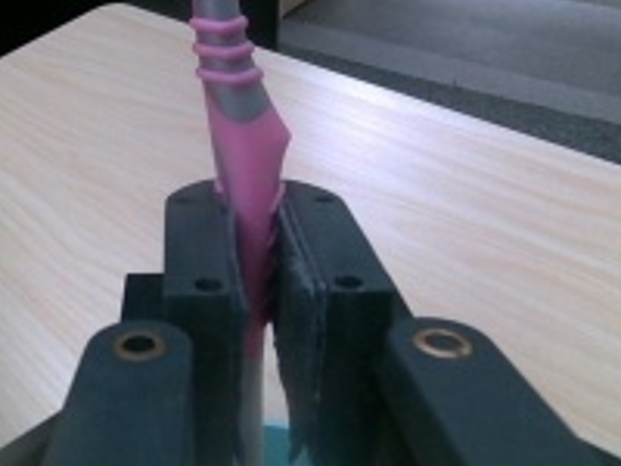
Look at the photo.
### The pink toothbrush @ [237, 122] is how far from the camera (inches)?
That's 3.7 in.

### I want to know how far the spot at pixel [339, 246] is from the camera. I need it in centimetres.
Maybe 8.8 cm.

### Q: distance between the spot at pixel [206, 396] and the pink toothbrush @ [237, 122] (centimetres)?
Roughly 3.8 cm.

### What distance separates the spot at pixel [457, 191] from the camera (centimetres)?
40.3 cm or so.

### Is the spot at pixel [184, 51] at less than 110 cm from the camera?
yes

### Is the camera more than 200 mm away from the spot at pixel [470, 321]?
yes

